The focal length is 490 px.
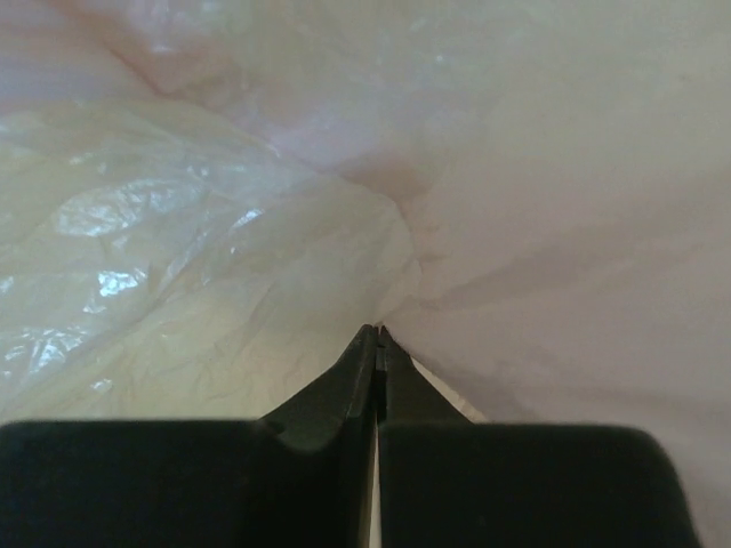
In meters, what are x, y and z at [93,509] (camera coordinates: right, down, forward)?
(-0.017, 0.014, 0.031)

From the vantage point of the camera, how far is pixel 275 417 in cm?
8.1

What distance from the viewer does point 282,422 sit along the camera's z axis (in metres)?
0.077

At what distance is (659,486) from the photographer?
30mm

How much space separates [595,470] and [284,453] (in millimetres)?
24

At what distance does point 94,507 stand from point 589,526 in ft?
0.099

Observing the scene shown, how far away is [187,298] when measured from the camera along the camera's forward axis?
0.199 meters

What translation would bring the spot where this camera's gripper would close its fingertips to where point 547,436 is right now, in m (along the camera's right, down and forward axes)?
(0.008, -0.008, -0.117)

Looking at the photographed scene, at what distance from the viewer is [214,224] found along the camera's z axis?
0.615 ft

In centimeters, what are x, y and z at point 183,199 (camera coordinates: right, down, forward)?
(-6.8, -2.8, 18.8)

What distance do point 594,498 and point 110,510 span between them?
3.0 cm

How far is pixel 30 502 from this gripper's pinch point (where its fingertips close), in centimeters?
12.0

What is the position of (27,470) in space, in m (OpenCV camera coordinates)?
(-0.022, 0.013, 0.033)

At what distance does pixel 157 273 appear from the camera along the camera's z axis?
0.196m

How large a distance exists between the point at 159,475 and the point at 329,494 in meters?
0.024

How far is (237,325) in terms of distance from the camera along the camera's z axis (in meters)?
0.198

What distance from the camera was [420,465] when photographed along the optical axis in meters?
0.031

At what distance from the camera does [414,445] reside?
0.106 ft
